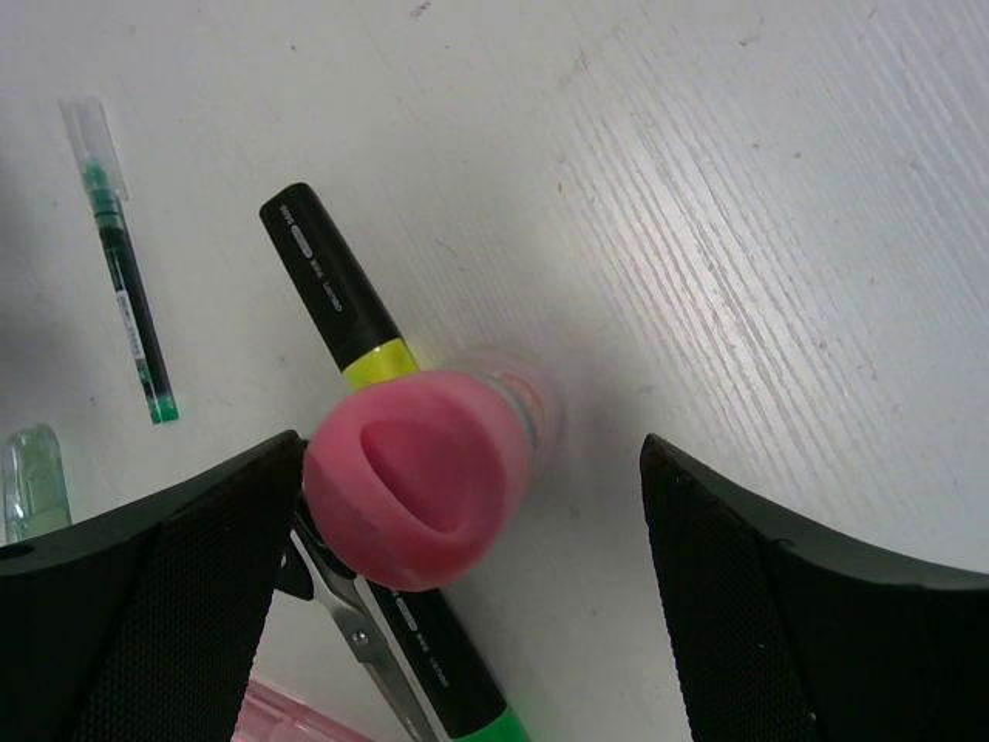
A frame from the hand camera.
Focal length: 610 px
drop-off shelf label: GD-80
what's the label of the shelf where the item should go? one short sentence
the item should go to shelf GD-80.

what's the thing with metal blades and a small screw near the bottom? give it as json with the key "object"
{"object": "scissors"}

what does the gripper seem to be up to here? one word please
grasping

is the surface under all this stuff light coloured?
yes, the surface is a whitish colour.

